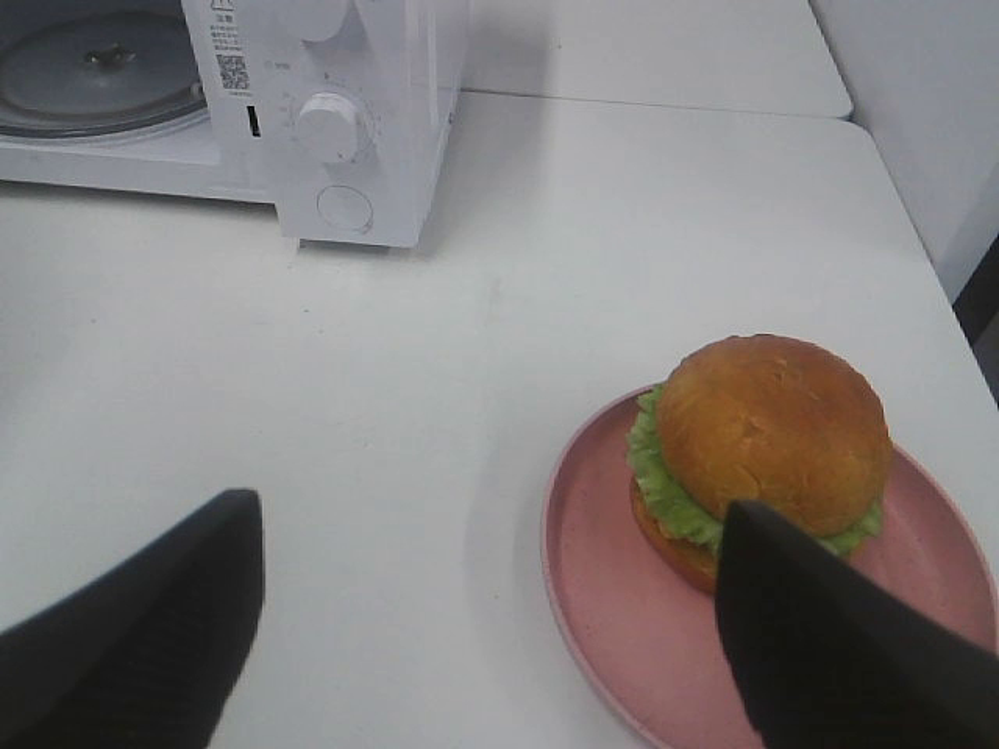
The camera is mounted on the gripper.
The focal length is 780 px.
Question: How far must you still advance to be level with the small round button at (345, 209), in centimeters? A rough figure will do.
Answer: 39 cm

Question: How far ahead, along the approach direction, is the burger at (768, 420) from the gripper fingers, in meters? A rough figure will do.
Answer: 0.18 m

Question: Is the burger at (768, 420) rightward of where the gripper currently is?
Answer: yes

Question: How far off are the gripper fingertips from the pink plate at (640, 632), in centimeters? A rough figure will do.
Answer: 26 cm

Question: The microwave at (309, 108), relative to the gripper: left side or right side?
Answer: left

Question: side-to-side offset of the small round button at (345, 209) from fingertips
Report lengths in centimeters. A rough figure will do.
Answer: 9 cm to the left

